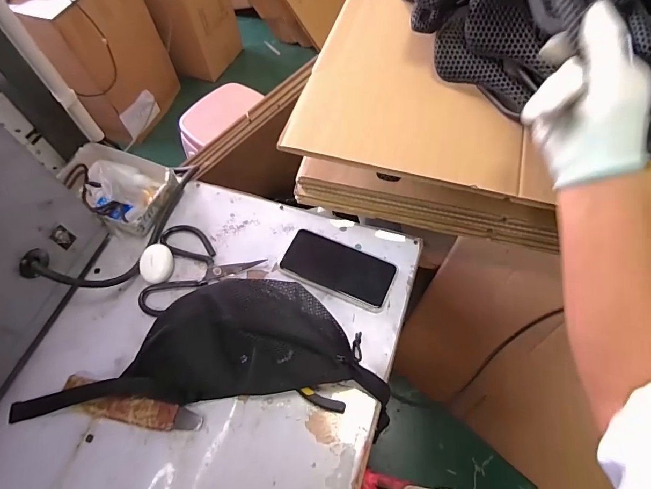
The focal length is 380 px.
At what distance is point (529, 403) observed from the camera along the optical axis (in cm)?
103.7

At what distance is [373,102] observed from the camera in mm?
523

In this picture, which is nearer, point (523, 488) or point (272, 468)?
point (272, 468)

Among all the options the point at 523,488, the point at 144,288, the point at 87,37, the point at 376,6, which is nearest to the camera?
the point at 144,288

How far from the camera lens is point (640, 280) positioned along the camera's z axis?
34.2 centimetres

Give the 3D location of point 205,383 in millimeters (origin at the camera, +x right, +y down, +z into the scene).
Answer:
(-146, 169, 458)

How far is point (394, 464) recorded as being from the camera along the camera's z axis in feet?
3.757

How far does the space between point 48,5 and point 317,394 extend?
5.178 ft

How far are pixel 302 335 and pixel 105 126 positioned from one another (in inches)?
62.05

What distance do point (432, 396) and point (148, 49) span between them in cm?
177.5

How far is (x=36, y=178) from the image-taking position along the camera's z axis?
1.503 feet

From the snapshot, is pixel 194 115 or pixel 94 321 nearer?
pixel 94 321

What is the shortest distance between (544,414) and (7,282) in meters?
1.195

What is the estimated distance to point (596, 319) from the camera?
0.375m

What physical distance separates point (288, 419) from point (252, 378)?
2.69 inches

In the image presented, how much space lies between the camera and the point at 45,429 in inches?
18.75

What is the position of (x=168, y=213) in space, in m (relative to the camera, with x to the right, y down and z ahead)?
(-0.258, -0.050, 0.617)

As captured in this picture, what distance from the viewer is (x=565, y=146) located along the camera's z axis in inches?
13.85

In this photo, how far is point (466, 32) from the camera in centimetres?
49.5

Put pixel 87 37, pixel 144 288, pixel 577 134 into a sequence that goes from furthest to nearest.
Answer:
pixel 87 37
pixel 144 288
pixel 577 134

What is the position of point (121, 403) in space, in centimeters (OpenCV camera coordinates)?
(-25.4, 19.8, 46.8)

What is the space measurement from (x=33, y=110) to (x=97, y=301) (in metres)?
0.307
